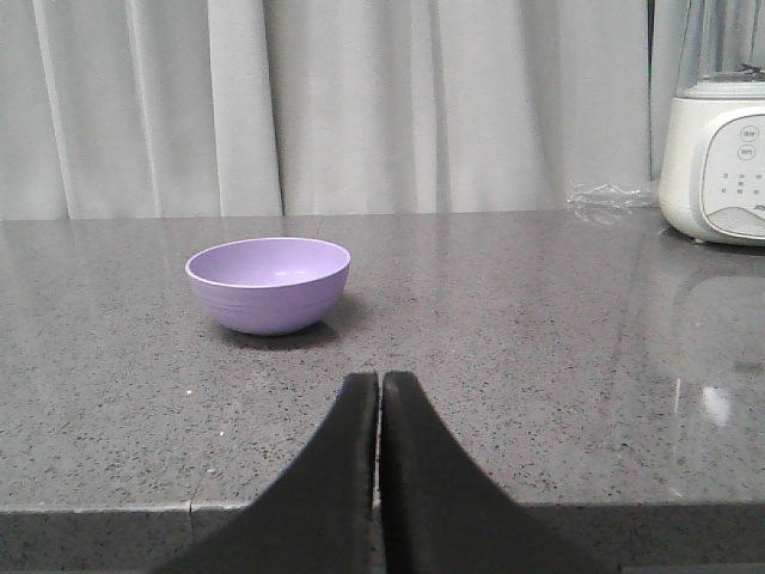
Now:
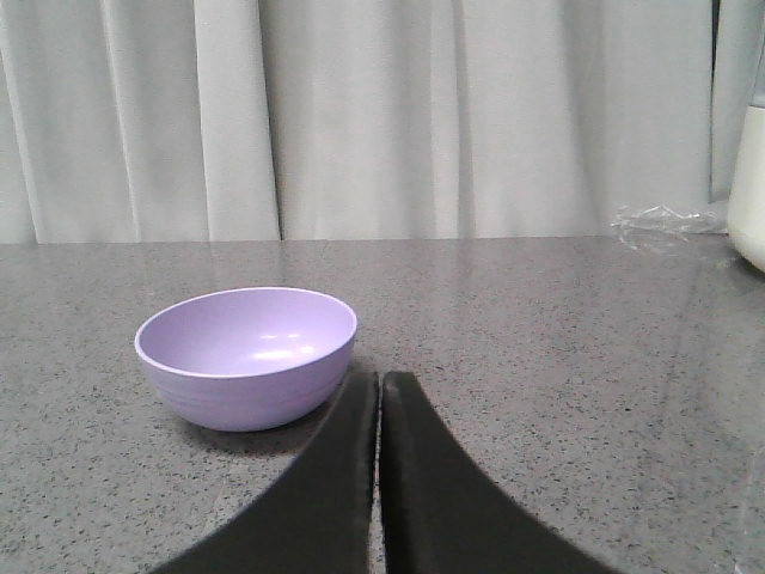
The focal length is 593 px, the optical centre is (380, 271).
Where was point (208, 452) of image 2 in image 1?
[242, 349]
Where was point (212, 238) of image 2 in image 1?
[223, 214]
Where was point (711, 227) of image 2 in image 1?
[651, 202]
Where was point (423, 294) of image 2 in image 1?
[404, 253]
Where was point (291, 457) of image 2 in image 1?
[302, 350]
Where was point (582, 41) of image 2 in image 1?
[540, 43]
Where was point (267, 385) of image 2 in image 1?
[286, 294]
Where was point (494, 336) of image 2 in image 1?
[458, 280]
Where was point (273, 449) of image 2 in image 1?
[289, 346]
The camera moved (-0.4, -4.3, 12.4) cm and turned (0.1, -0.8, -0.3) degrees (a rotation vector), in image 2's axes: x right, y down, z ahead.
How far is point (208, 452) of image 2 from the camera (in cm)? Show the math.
Match in image 1: (242, 349)
Lens distortion: small
Corrected for the turn = (242, 349) rotated by (-0.1, 0.8, 0.3) degrees = (250, 349)
Parallax in y = 349 - 452 = -103 px
Pixels from centre = 349 - 271 = 78 px
Depth = (focal length · move down - pixels from centre · move ahead) / parallax = (593 · (-4.3) - 78 · 12.4) / (-103) = (-2549.9 - 967.2) / (-103) = -3517.1 / (-103) = 34.1 cm
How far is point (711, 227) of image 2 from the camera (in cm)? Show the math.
Match in image 1: (651, 202)
Lens distortion: small
Corrected for the turn = (651, 202) rotated by (-0.1, 0.8, 0.3) degrees = (661, 204)
Parallax in x = 661 - 711 = -50 px
Pixels from centre = 661 - 380 = 281 px
Depth = (focal length · move right - pixels from centre · move ahead) / parallax = (593 · (-0.4) - 281 · 12.4) / (-50) = (-237.2 - 3484.4) / (-50) = -3721.6 / (-50) = 74.4 cm
